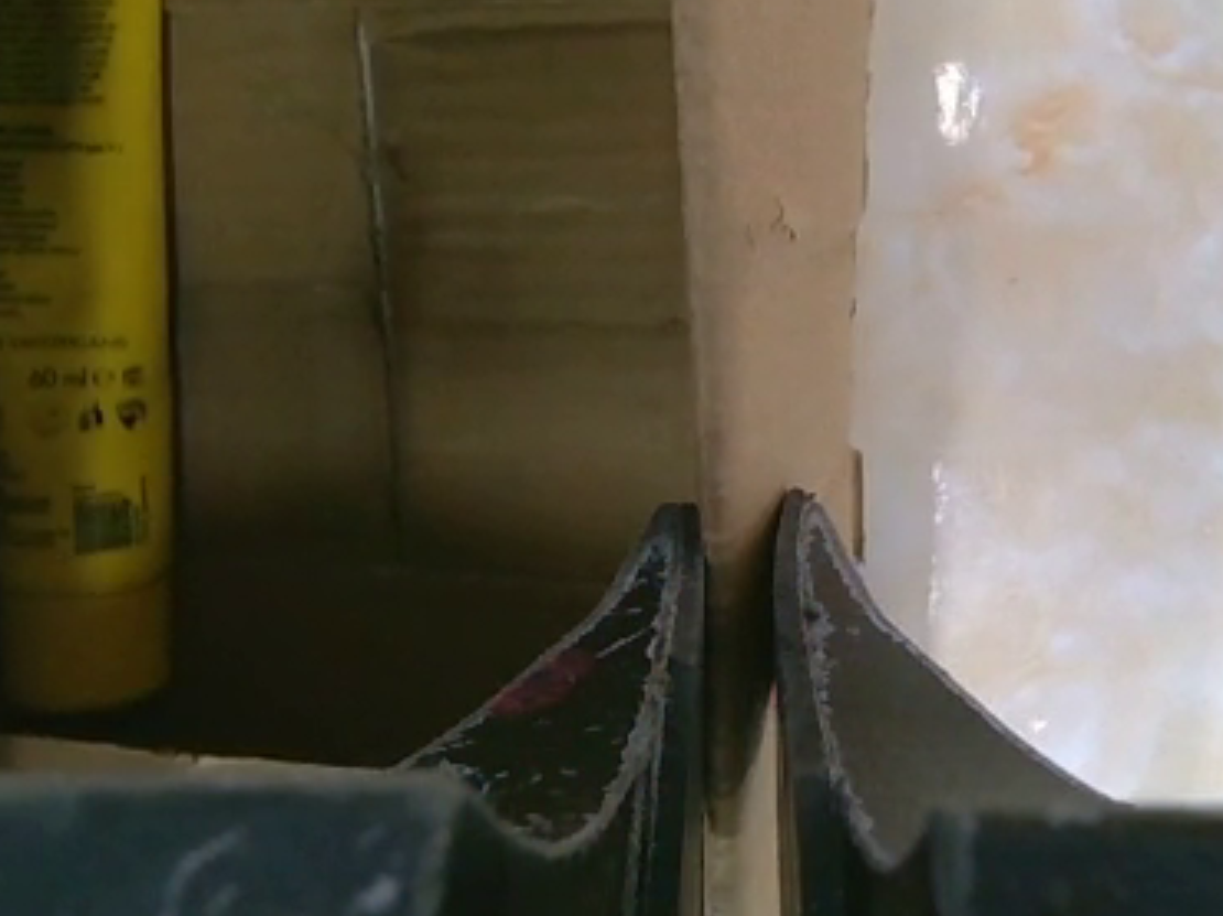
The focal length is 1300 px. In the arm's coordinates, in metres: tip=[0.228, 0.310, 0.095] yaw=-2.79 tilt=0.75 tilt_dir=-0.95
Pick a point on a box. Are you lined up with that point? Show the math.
Box: pixel (573, 325)
Spot straight below the gripper: (866, 402)
Error right in the image ≈ -0.050 m
Error up in the image ≈ 0.013 m
Image right, in the arm's axes = (cos(yaw), sin(yaw)) = (cos(-2.79), sin(-2.79)) = (-0.939, -0.344)
Image up, in the arm's axes = (-sin(yaw), cos(yaw)) = (0.344, -0.939)
Move = error right * image right + error up * image up = -0.050 * (-0.939, -0.344) + 0.013 * (0.344, -0.939) = (0.051, 0.005) m
New position = tip + move = (0.228, 0.310) + (0.051, 0.005) = (0.279, 0.315) m
Length of the move = sqrt(0.051^2 + 0.005^2) = 0.051 m
Lined up (within 0.02 m)? 0.051 >= 0.02, so no
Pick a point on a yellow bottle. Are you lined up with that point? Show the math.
Yellow bottle: pixel (51, 54)
Spot straight below the gripper: (866, 402)
Error right in the image ≈ -0.130 m
Error up in the image ≈ 0.057 m
Image right, in the arm's axes = (cos(yaw), sin(yaw)) = (cos(-2.79), sin(-2.79)) = (-0.939, -0.344)
Image up, in the arm's axes = (-sin(yaw), cos(yaw)) = (0.344, -0.939)
Move = error right * image right + error up * image up = -0.130 * (-0.939, -0.344) + 0.057 * (0.344, -0.939) = (0.142, -0.009) m
New position = tip + move = (0.228, 0.310) + (0.142, -0.009) = (0.370, 0.301) m
Length of the move = sqrt(0.142^2 + (-0.009)^2) = 0.142 m
Lined up (within 0.02 m)? 0.142 >= 0.02, so no
